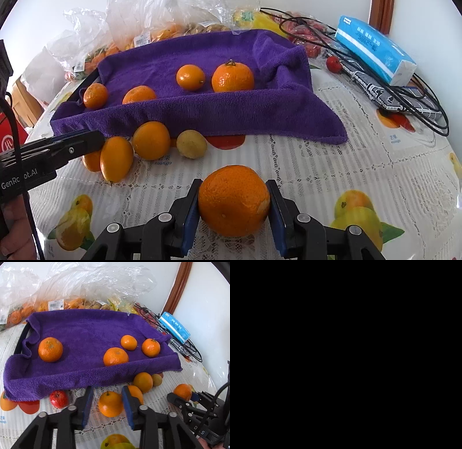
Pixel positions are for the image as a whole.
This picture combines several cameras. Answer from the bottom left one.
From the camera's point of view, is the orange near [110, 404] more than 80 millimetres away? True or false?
true
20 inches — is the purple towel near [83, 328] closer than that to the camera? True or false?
true
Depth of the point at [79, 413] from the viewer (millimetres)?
69 millimetres
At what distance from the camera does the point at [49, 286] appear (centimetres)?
17.4 centimetres
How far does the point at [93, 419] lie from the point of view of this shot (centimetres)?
10.8 centimetres
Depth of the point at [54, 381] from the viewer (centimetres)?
9.5 centimetres
